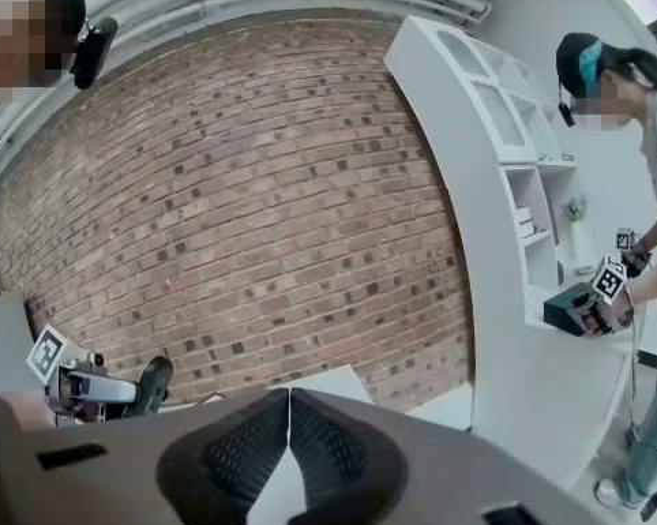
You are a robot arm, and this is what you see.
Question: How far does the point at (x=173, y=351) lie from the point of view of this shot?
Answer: ~59.8 centimeters.

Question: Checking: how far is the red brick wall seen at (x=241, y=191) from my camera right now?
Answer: ~68.2 centimeters.

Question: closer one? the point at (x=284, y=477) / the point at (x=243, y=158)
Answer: The point at (x=284, y=477).

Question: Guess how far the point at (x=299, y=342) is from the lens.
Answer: ~70.1 centimeters.

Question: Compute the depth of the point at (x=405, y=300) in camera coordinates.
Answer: ~79.5 centimeters.

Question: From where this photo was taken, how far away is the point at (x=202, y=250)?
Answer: ~64.4 centimeters.

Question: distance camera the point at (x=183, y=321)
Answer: ~61.5 centimeters.

